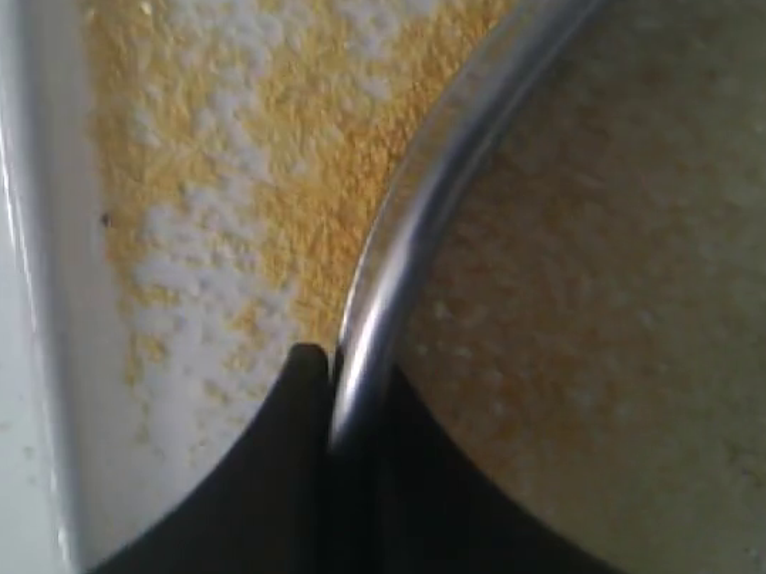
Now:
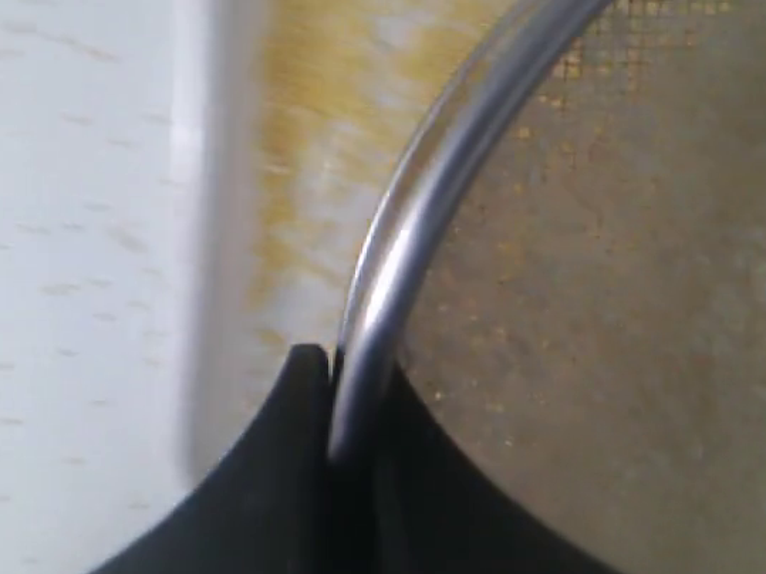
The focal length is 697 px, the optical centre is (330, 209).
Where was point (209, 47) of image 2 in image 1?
[18, 155]
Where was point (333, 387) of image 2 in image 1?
on the gripper
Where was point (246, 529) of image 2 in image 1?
on the gripper
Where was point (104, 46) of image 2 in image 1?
out of view
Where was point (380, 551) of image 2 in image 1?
on the gripper
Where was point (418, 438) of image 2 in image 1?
on the gripper
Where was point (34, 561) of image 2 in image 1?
out of view
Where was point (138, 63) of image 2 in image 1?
out of view
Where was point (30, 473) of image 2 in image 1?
out of view
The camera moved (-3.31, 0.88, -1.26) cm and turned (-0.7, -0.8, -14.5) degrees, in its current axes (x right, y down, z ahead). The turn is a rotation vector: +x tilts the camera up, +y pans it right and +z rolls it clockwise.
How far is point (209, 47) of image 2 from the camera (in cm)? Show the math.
Match in image 1: (18, 155)
Lens distortion: small
Without the rotation = (18, 155) rotated by (0.7, 0.8, 14.5) degrees = (53, 72)
Parallax in x = 53 − 209 = -156 px
Pixels from centre = 53 − 330 = -277 px
Depth = (focal length × move right − pixels from centre × move ahead) ÷ parallax = (697 × (-3.31) − (-277) × (-1.26)) ÷ (-156) = (-2307.07 − 349.02) ÷ (-156) = -2656.09 ÷ (-156) = 17.0 cm
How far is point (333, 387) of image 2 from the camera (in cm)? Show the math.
Match in image 1: it moves with the camera, so can't triangulate
Estimated depth ≈ 9.7 cm
